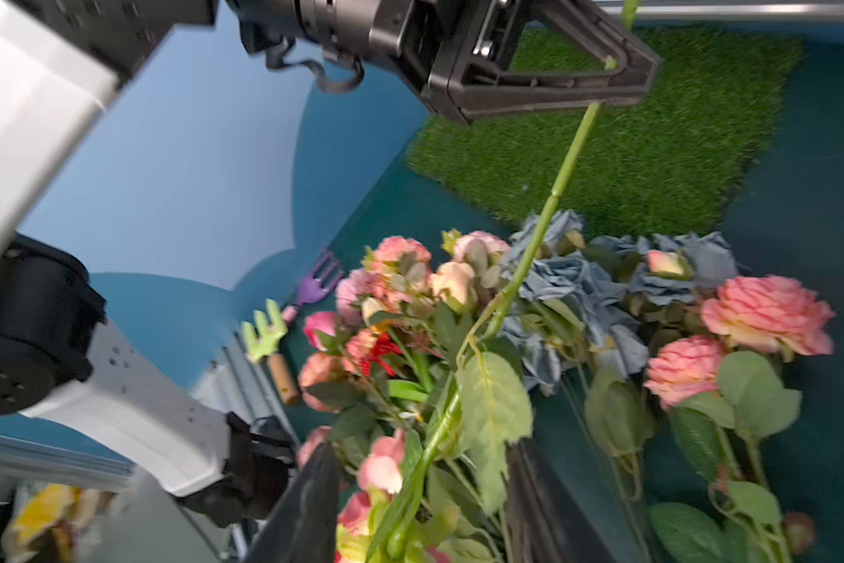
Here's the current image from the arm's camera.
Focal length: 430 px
<question>Hey, is the large leaf at pixel (691, 537) within 70 cm of your fingertips right now? Answer yes or no.</question>
<answer>yes</answer>
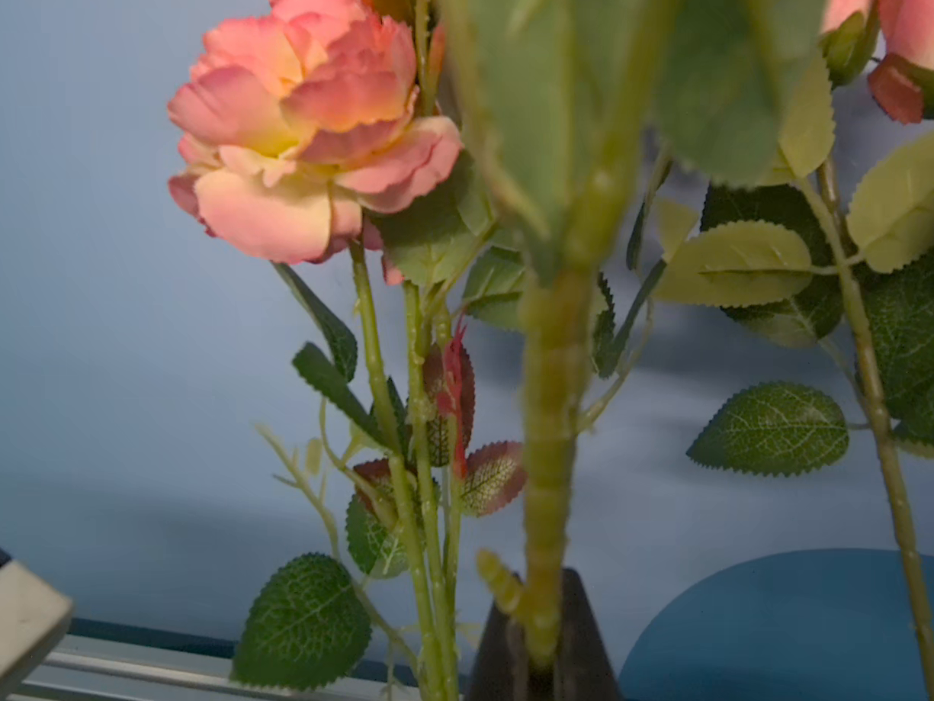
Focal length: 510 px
<question>Hey, is the pink rosebud at pixel (303, 145) within 4.3 cm of your fingertips right now? Answer yes or no.</question>
<answer>no</answer>
